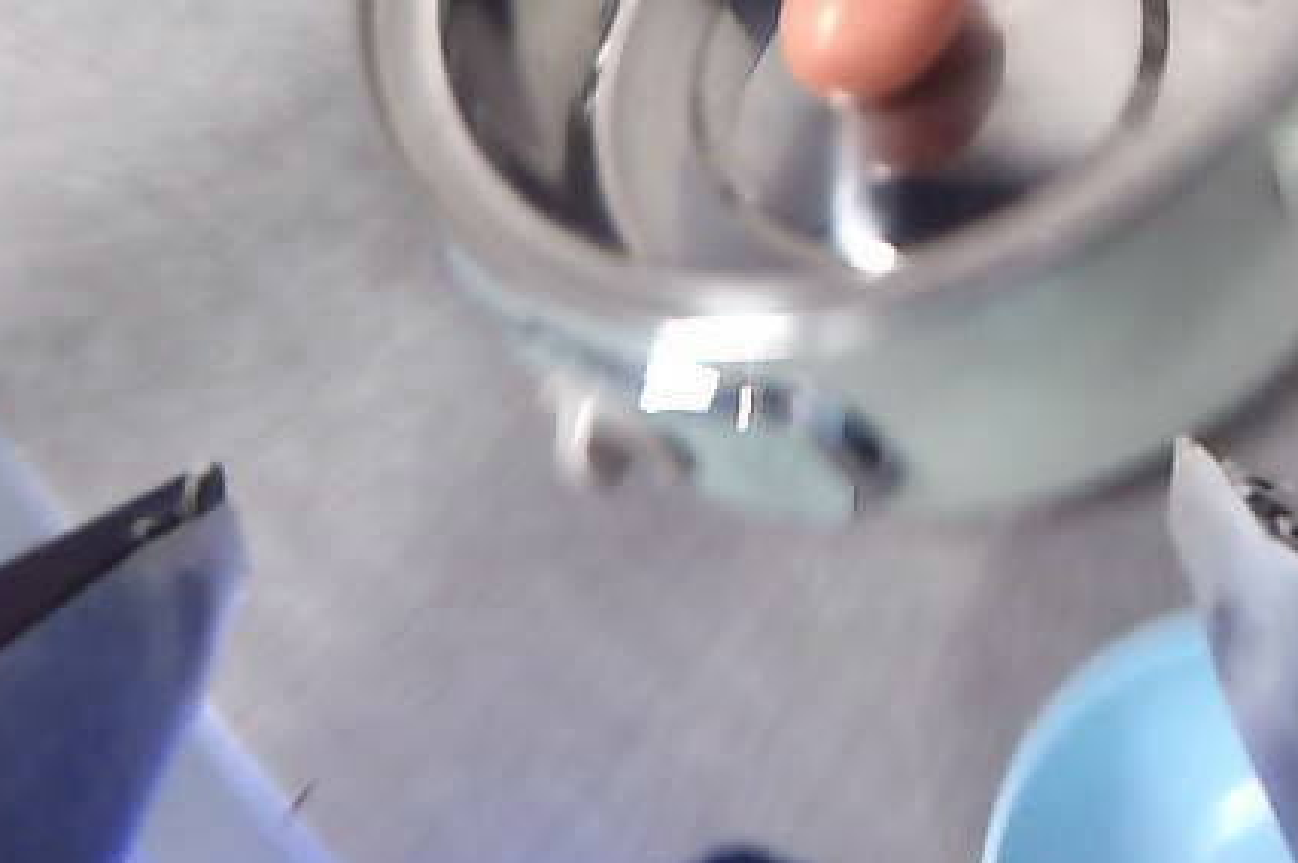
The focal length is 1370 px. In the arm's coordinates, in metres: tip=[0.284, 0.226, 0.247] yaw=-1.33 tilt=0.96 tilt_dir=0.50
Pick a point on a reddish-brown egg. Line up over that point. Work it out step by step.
Reddish-brown egg: pixel (876, 1)
Spot straight below the gripper: (1016, 800)
Offset right in the image ≈ -0.009 m
Offset up in the image ≈ 0.179 m
Image right, in the arm's axes = (cos(yaw), sin(yaw)) = (cos(-1.33), sin(-1.33)) = (0.238, -0.971)
Image up, in the arm's axes = (-sin(yaw), cos(yaw)) = (0.971, 0.238)
Move = offset right × image right + offset up × image up = -0.009 × (0.238, -0.971) + 0.179 × (0.971, 0.238) = (0.172, 0.051) m
Target = tip + move = (0.284, 0.226) + (0.172, 0.051) = (0.456, 0.277) m
Length of the move = √(0.172² + 0.051²) = 0.179 m
Lined up already (within 0.02 m)? 0.179 ≥ 0.02, so no
